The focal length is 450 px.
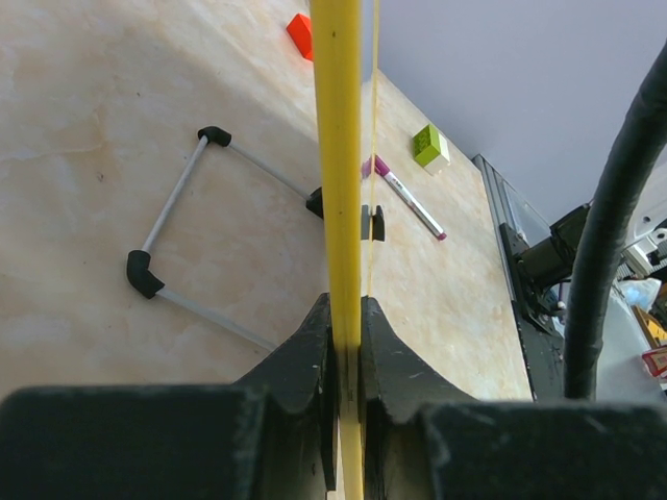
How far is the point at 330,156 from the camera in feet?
0.242

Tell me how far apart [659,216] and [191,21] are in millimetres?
518

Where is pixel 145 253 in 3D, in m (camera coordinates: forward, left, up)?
(0.238, 0.098, -0.002)

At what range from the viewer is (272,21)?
1.769 feet

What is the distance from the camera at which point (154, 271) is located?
0.795ft

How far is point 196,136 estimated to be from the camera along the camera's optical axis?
327 millimetres

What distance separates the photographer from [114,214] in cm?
24.5

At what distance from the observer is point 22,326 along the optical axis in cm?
18.6

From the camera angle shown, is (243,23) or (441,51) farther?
(441,51)

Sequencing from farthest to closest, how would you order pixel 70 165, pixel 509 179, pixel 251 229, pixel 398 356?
pixel 509 179, pixel 251 229, pixel 70 165, pixel 398 356

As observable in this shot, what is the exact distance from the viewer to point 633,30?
27.95 inches

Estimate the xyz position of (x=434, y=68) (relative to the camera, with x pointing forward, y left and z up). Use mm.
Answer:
(782, -177, 319)

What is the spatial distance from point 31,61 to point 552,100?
2.624 ft

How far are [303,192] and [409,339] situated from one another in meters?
0.150

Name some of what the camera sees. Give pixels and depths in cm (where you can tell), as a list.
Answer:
- wire stand (144, 275)
- purple marker (404, 195): 51.4 cm

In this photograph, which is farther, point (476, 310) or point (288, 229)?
point (476, 310)

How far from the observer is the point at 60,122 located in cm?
25.3

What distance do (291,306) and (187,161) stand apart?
0.393 ft
